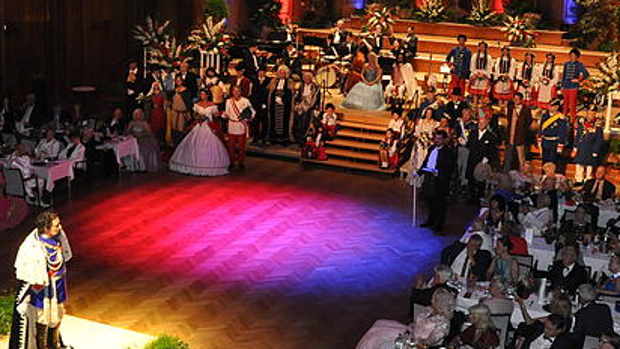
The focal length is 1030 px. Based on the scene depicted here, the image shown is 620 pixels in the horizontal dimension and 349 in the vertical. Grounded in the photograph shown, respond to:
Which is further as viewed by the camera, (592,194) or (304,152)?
(304,152)

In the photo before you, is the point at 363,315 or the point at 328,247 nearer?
the point at 363,315

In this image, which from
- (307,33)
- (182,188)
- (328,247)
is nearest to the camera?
(328,247)

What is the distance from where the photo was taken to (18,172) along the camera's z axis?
1403 centimetres

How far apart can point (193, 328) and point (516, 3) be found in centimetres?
1615

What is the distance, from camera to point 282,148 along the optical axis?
61.6ft

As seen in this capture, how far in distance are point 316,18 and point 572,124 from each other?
32.9 feet

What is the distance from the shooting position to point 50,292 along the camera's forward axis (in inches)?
355

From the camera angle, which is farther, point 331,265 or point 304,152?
point 304,152

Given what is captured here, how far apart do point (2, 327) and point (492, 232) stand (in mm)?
5257

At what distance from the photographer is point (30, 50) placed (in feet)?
70.2

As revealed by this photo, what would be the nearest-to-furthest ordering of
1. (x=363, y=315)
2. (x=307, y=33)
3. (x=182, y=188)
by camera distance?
(x=363, y=315) < (x=182, y=188) < (x=307, y=33)

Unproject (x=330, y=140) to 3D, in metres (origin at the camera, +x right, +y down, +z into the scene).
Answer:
(0.36, -0.60, 18.37)

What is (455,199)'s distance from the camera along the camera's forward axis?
52.9ft

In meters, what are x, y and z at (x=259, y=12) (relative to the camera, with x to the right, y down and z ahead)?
(-1.28, -4.11, 26.08)

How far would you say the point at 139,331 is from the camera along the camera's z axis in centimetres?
1069

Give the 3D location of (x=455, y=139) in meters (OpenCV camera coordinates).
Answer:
(2.02, -0.49, 14.44)

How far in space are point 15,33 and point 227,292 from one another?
1119 cm

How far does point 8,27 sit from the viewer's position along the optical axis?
20.7 meters

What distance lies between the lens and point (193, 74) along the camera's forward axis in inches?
759

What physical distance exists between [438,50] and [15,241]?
1332cm

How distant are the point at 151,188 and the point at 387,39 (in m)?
7.64

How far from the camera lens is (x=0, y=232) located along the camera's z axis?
13647mm
